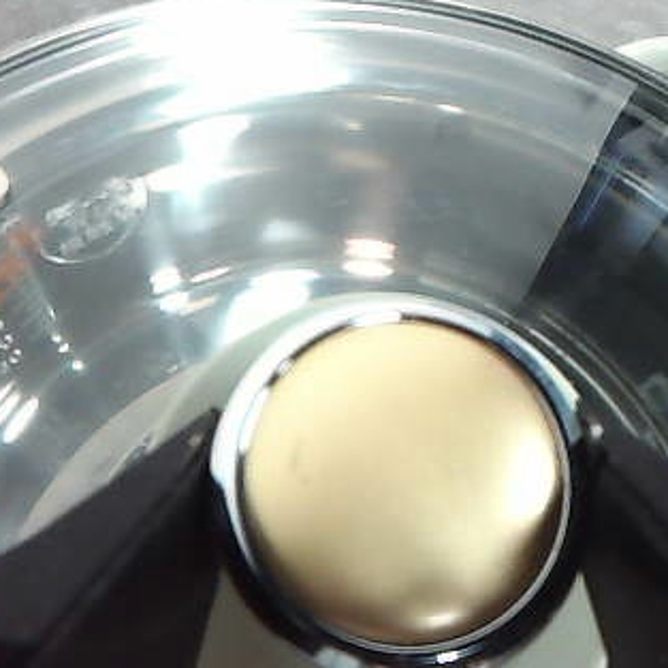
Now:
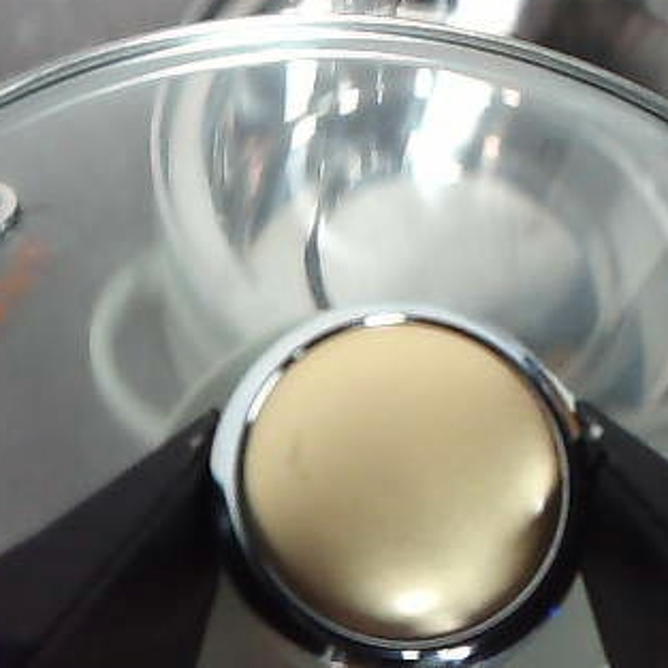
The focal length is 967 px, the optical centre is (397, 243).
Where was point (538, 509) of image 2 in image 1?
moved
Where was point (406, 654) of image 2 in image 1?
moved
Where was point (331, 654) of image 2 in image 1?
moved
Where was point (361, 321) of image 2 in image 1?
moved
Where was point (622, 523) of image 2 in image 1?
on the gripper
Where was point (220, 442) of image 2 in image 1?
moved
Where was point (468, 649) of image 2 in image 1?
moved
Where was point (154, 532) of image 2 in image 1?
on the gripper
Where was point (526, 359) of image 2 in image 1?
moved
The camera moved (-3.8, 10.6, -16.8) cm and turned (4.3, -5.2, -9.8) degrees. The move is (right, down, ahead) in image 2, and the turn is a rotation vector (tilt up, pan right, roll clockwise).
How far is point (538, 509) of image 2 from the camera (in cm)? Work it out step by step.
Same point in image 1: it moved, so can't triangulate
Depth by eye: about 10.7 cm
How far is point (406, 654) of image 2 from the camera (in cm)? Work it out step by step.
Same point in image 1: it moved, so can't triangulate
Depth by eye: about 9.9 cm
